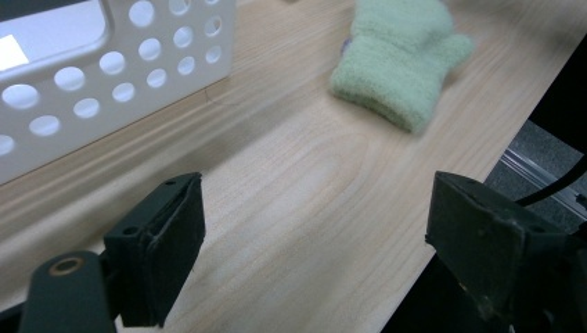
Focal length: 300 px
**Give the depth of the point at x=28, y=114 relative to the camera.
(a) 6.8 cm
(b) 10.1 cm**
(b) 10.1 cm

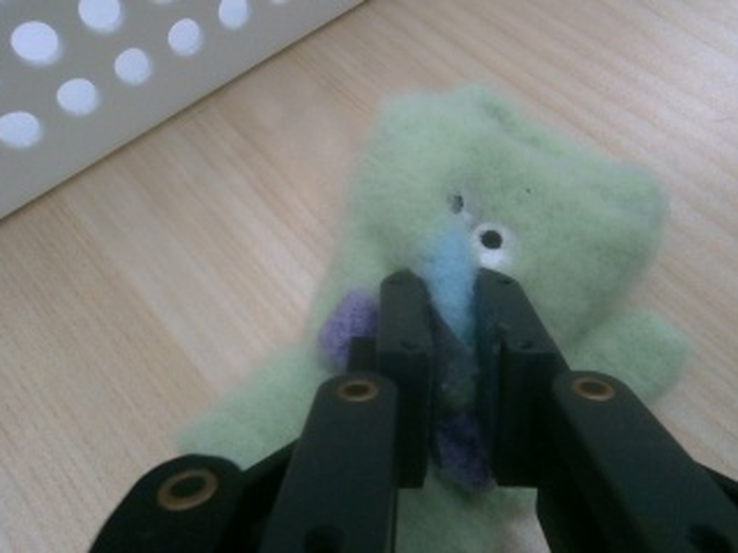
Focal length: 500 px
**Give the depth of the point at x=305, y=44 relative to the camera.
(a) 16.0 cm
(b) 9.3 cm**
(a) 16.0 cm

